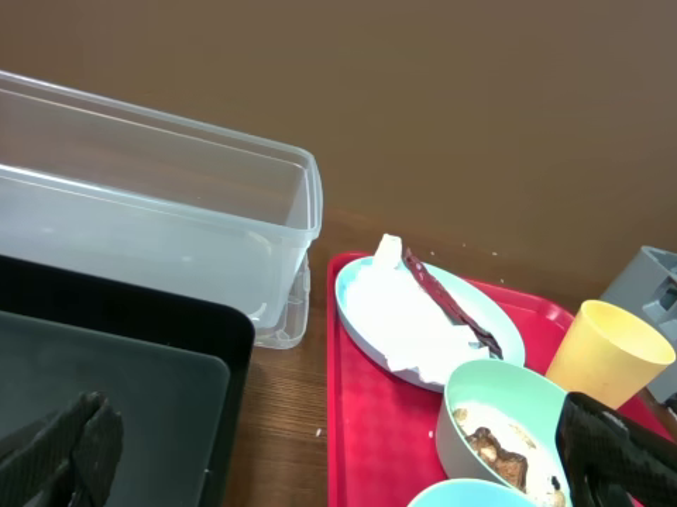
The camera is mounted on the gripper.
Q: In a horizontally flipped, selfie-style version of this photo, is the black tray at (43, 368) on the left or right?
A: right
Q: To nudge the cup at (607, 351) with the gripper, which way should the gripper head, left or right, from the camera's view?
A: right
